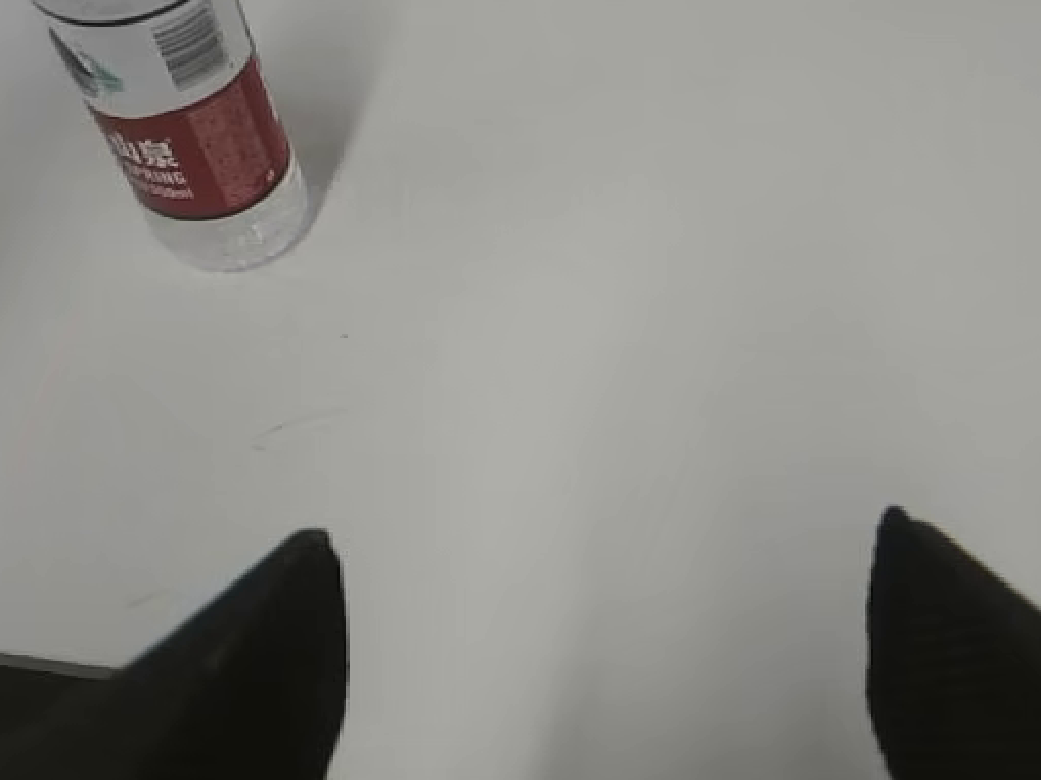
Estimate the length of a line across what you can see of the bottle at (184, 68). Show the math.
Physical size ≈ 6.0 cm
Endpoints: (93, 114), (250, 36)
Size in pixels = √((250 − 93)² + (114 − 36)²) = 175 px
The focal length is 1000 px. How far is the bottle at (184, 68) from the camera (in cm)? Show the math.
Distance from the camera = focal length × physical size ÷ size in pixels = 1000 × 6.0 ÷ 175 = 34.3 cm
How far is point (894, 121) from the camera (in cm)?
47.6
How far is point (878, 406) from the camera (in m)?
0.389
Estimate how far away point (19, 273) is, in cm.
41.9
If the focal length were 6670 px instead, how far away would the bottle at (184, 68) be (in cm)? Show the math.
Distance from the camera = focal length × physical size ÷ size in pixels = 6670 × 6.0 ÷ 175 = 228.7 cm
